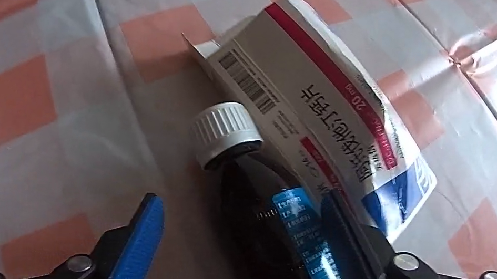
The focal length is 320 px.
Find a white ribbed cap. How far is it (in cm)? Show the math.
Location: (226, 134)
Opposite edges: (193, 143), (251, 117)
Size in pixels = √((251 - 193)² + (143 - 117)²) = 64 px
Physical size ≈ 2.9 cm
Depth = focal length × physical size / size in pixels = 320 × 2.9 / 64 = 14.5 cm
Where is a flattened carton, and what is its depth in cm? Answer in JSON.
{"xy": [323, 113], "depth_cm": 14.2}
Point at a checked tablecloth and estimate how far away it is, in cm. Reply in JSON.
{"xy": [29, 103], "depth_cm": 17.4}
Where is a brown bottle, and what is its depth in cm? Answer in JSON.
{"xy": [281, 250], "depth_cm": 11.5}
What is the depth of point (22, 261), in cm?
12.9
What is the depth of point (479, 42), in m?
0.264
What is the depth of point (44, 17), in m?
0.211
